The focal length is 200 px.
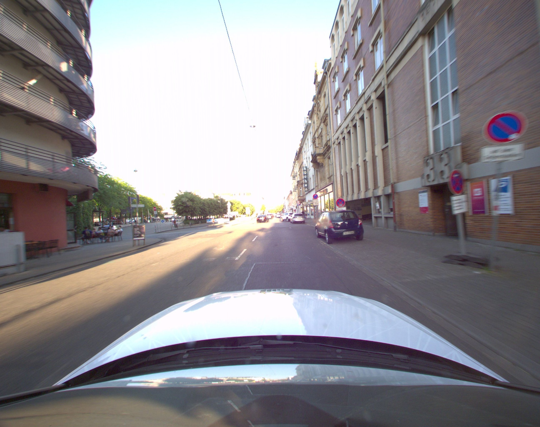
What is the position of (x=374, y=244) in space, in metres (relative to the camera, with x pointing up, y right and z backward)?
(-1.29, 4.12, -8.31)

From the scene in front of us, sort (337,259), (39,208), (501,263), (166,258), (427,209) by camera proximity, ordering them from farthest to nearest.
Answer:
(39,208) > (427,209) > (166,258) > (337,259) > (501,263)

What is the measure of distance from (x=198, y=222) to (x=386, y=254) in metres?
49.5

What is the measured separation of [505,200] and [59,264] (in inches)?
598

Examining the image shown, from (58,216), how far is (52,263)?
536 cm

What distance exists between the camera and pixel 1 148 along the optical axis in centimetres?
815

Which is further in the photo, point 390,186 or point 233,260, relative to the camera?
point 390,186

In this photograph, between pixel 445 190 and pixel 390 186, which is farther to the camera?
pixel 390 186

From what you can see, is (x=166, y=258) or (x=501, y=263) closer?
(x=501, y=263)

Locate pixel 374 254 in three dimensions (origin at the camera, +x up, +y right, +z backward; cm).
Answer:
(-137, 333, -668)

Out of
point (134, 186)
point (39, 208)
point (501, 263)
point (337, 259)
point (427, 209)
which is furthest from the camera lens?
point (134, 186)

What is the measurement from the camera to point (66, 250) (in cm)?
1181

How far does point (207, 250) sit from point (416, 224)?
382 inches

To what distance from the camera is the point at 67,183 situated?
11.4 metres

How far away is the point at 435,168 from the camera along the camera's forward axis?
25.5ft

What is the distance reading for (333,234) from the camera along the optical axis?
9.22 meters

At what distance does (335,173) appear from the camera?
71.2 ft

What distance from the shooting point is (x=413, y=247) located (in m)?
6.94

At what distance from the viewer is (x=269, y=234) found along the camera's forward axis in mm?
14277

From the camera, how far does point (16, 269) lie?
6825 millimetres

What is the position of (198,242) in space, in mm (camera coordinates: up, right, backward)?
(-1891, -4793, -12777)

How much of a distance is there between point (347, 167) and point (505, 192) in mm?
12356

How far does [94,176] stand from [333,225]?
49.8 feet
